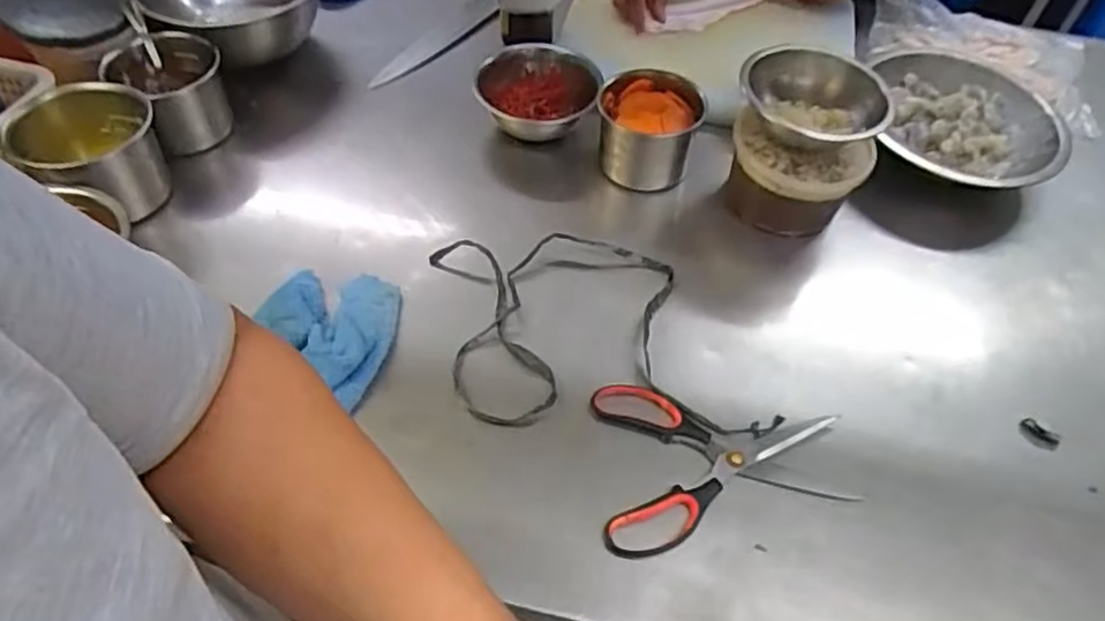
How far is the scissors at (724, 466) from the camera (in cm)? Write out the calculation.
Edge pixels: (595, 418), (838, 418)
Actual size across the line of sight ≈ 21.0 cm
Size in the image = 838 - 595 = 243 px
Focal length ≈ 740 px
Depth = focal length · actual size / size in the image = 740 · 21.0 / 243 = 64.0 cm
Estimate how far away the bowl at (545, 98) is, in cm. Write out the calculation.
Edge pixels: (473, 88), (600, 88)
Actual size across the line of sight ≈ 15.6 cm
Size in the image = 600 - 473 = 127 px
Depth = focal length · actual size / size in the image = 740 · 15.6 / 127 = 90.9 cm
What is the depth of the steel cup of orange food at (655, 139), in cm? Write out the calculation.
Edge pixels: (651, 69), (651, 192)
Actual size across the line of sight ≈ 14.2 cm
Size in the image = 192 - 69 = 123 px
Depth = focal length · actual size / size in the image = 740 · 14.2 / 123 = 85.4 cm
